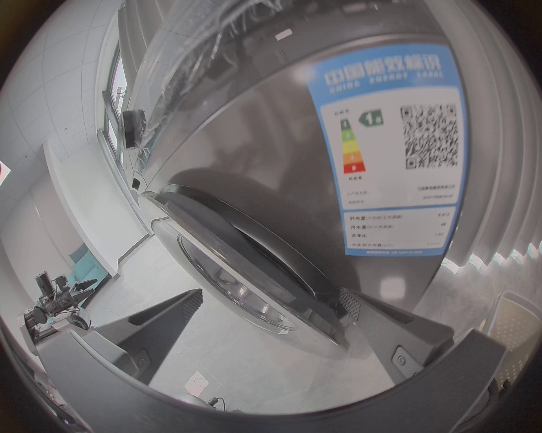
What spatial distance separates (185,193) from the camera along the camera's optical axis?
5.55 inches

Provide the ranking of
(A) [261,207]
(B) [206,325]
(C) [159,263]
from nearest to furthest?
(A) [261,207] < (B) [206,325] < (C) [159,263]

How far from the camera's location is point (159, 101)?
8.0 centimetres

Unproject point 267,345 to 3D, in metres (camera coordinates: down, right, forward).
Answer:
(0.566, -0.016, 0.510)

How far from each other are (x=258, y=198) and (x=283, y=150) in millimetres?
40

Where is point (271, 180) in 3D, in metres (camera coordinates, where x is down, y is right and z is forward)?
(-0.022, 0.000, 0.088)

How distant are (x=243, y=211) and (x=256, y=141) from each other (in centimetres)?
5.8

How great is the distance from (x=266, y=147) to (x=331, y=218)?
55 millimetres

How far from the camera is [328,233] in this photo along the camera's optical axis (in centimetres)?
9.1

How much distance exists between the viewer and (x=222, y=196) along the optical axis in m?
0.120

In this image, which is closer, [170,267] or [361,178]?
[361,178]

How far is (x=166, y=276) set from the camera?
129.1 cm

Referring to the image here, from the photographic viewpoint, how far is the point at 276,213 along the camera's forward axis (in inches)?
4.03

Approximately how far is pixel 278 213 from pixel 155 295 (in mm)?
1689

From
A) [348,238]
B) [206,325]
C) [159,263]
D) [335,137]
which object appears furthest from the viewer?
[159,263]

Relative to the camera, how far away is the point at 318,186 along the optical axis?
0.076m

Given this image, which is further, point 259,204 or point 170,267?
point 170,267

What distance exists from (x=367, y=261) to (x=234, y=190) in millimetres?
109

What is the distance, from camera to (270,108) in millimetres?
62

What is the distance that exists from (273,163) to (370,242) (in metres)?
0.075

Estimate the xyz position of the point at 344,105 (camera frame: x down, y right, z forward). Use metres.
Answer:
(-0.045, 0.030, 0.047)

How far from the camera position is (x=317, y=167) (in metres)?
0.070

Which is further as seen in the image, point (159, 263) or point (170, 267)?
point (159, 263)
